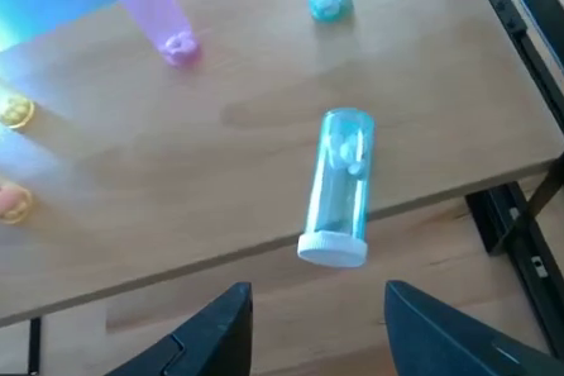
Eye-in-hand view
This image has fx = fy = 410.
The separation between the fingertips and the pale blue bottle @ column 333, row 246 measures 4.8 centimetres.
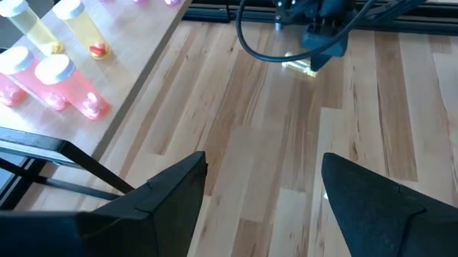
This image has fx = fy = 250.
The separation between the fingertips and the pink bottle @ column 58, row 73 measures 18.8 centimetres.
